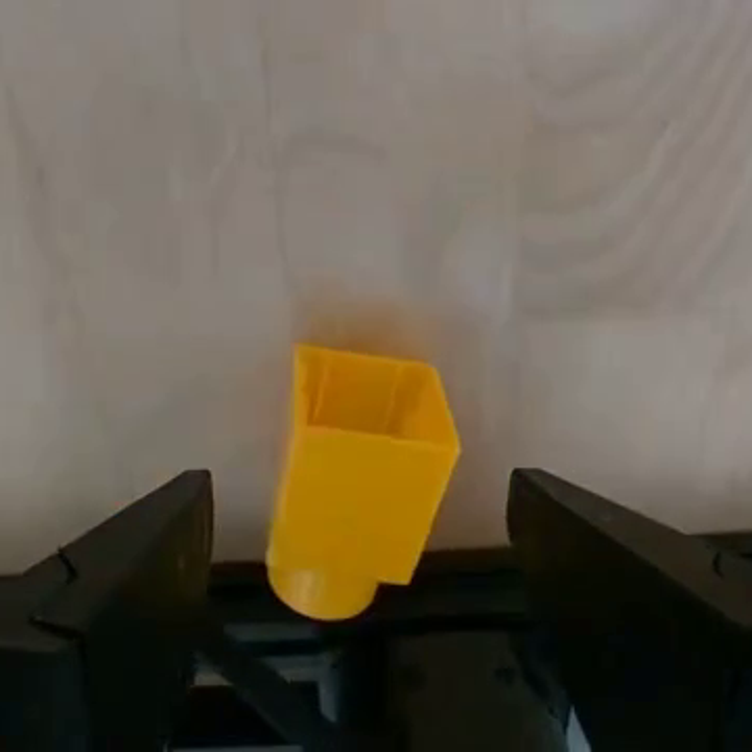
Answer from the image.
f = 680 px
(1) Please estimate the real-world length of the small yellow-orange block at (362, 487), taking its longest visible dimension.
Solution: I'd say 5.2 cm.
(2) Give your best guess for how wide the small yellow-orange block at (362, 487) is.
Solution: Around 2.9 cm, I'd say.
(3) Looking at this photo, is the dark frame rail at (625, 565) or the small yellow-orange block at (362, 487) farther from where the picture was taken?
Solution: The small yellow-orange block is the more distant one.
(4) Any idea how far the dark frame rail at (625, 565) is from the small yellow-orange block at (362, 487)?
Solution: Roughly 5.1 cm in a straight line.
